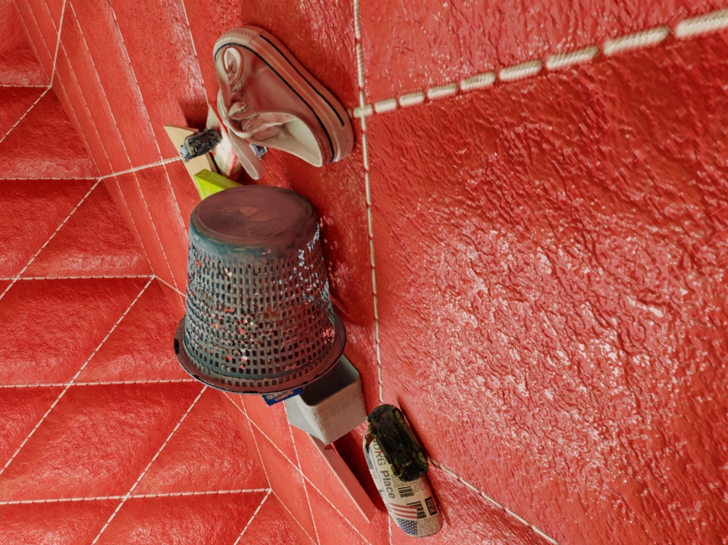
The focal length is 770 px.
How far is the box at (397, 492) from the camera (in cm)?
105.6
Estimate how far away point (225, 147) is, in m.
1.092
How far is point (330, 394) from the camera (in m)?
1.093
